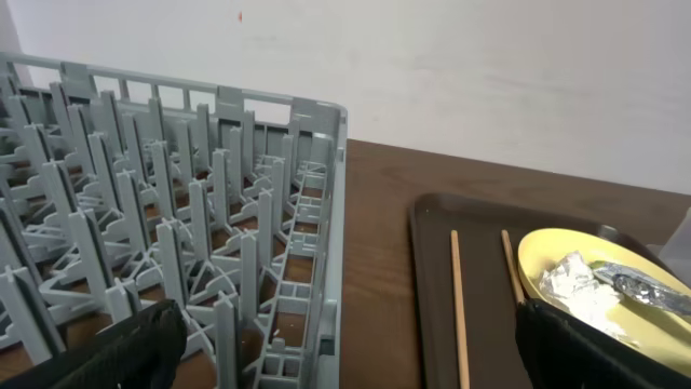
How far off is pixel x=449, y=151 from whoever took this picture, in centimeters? 60.9
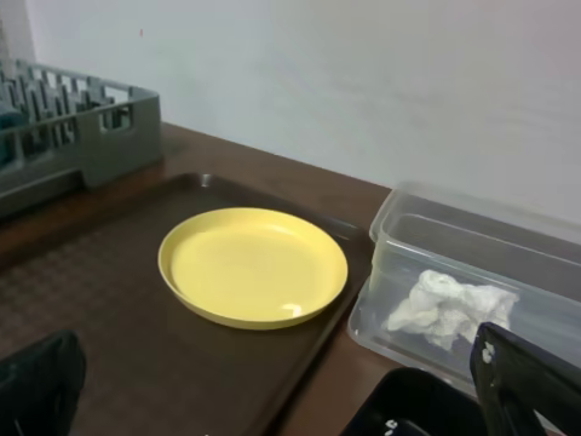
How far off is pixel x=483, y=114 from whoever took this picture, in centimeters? 52.2
